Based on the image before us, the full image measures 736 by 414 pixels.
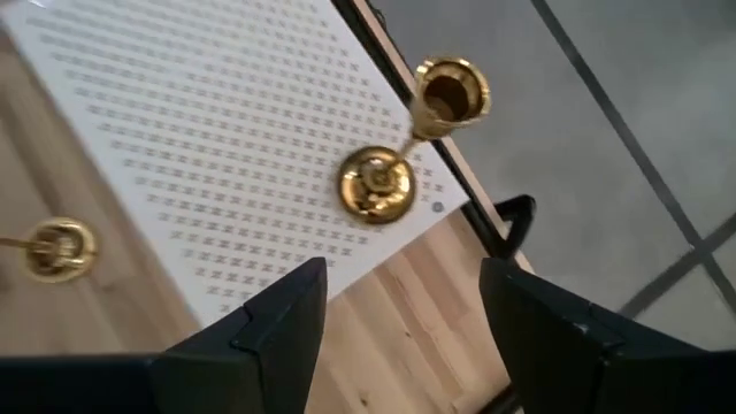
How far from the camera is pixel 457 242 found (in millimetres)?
482

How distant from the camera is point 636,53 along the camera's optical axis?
1.795 m

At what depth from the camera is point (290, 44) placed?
1.038 feet

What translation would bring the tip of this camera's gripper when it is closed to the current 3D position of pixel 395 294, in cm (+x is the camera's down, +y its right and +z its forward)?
(8.8, 1.3, 34.2)

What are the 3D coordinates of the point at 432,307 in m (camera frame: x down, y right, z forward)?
(0.124, 0.071, 0.459)

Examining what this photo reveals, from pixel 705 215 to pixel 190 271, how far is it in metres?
2.162

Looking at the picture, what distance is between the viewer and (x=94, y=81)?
277 mm

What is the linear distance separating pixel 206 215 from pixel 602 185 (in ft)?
5.644

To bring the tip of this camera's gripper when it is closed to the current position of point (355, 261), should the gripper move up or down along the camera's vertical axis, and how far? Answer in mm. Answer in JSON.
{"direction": "down", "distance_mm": 24}

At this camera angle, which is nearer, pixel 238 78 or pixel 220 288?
pixel 220 288

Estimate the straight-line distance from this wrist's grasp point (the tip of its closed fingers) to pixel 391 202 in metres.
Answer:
0.189

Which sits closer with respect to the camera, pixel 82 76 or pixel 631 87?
pixel 82 76

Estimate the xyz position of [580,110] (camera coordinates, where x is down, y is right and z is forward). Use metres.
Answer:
(-0.429, 0.915, 1.652)

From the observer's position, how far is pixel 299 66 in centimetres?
31.4

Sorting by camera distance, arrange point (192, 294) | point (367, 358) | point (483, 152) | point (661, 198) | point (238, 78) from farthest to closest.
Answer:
point (661, 198) > point (483, 152) > point (367, 358) > point (238, 78) > point (192, 294)

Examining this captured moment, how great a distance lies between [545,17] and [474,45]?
425 mm

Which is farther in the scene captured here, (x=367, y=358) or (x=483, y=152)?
(x=483, y=152)

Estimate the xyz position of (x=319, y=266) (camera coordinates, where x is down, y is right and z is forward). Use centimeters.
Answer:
(1.6, -1.5, 9.8)

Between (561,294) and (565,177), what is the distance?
1669 millimetres

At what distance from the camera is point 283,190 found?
0.291 m

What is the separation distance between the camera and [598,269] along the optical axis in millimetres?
1499

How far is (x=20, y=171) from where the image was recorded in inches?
15.33

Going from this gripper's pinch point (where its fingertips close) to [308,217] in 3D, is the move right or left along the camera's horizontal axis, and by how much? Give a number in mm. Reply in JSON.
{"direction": "left", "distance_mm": 63}

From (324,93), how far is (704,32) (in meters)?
2.506

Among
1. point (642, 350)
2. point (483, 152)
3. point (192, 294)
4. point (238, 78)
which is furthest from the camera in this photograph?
point (483, 152)

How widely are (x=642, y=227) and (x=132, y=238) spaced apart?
6.075 ft

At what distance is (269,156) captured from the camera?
29.4cm
